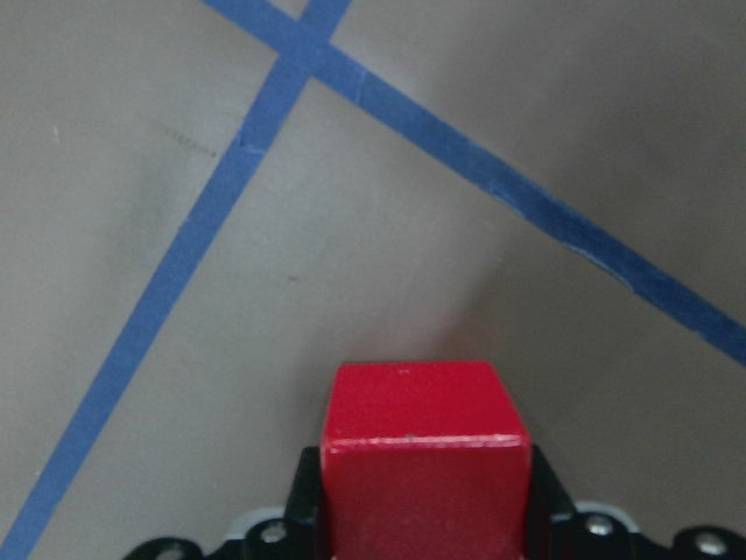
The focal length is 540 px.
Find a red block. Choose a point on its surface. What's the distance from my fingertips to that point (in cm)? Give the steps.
Where the fingertips would meet: pixel (417, 476), depth ≈ 16.0 cm
Red block: pixel (426, 446), depth ≈ 12.0 cm
Forward = object depth - fingertip depth = 12.0 - 16.0 = -4.0 cm
Right of the fingertips ≈ -0.1 cm
Down from the fingertips ≈ -2.1 cm
Distance = √(forward² + right² + down²) = √((-4.0)² + (-0.1)² + (-2.1)²) = 4.5 cm
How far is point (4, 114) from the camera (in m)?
0.158
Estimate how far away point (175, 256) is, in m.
0.167
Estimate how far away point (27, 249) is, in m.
0.167
